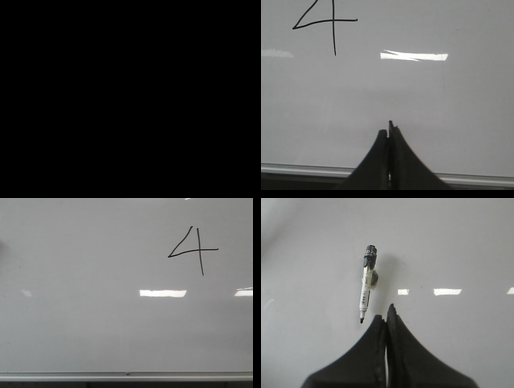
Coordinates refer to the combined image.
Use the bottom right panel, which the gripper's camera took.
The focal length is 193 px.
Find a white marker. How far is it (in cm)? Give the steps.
Position in the image: (367, 286)
Opposite edges: (367, 309), (372, 245)
Size in pixels = sqrt((372 - 367)^2 + (309 - 245)^2) = 64 px
Real size ≈ 10.9 cm
Distance = focal length * real size / size in pixels = 193 * 10.9 / 64 = 32.9 cm
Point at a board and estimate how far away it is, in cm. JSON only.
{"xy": [458, 245], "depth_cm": 36.9}
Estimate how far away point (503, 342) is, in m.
0.347
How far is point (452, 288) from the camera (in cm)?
35.6
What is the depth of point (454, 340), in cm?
34.5
